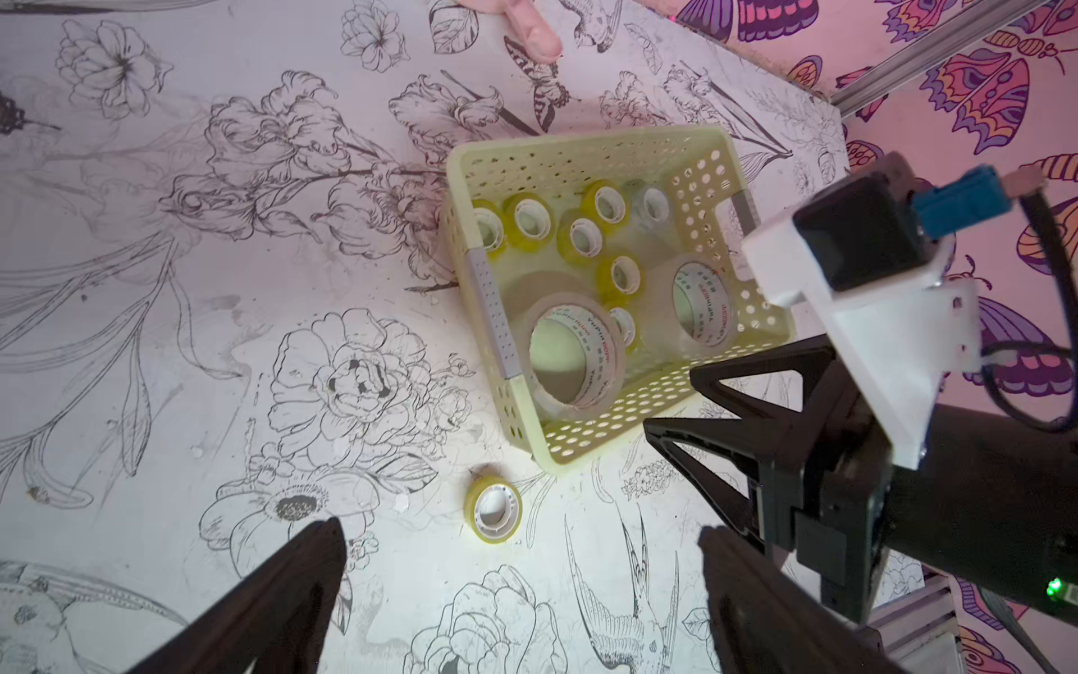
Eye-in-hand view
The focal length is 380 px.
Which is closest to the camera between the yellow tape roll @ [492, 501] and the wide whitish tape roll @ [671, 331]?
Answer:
yellow tape roll
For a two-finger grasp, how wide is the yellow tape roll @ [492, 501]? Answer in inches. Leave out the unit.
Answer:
1.8
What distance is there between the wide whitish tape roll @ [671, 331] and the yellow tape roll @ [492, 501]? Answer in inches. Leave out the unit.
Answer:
8.1
